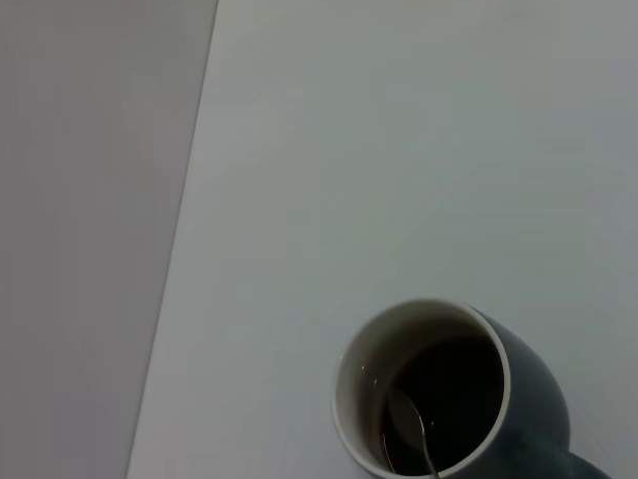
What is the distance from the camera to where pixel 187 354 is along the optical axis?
1.535ft

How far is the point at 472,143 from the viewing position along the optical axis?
0.408 metres

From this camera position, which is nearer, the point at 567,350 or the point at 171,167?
the point at 567,350

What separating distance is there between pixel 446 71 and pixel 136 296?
0.930 feet

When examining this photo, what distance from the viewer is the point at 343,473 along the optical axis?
36.0 cm

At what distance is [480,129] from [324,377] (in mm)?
187

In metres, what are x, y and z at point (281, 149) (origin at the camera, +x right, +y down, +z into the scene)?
(-0.030, -0.072, 0.506)

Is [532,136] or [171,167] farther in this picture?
[171,167]

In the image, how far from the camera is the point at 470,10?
46.4cm

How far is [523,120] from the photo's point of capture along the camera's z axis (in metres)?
0.396

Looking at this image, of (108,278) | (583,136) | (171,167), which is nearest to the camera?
(583,136)

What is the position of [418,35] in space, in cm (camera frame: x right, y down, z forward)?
(7.5, -15.3, 48.0)

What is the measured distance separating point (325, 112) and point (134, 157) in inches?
6.20

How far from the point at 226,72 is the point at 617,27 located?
339mm

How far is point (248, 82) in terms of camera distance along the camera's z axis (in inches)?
22.49

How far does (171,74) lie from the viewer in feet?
1.886

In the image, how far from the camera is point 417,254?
0.392 meters

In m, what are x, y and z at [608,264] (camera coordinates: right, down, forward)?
(0.148, 0.013, 0.328)

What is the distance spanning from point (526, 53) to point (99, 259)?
1.072 feet

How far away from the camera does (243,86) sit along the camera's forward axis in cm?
57.2

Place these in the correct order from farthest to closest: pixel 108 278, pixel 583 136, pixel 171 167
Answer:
pixel 171 167
pixel 108 278
pixel 583 136

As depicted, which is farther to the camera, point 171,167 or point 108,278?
point 171,167

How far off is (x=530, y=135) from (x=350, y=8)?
0.743 feet
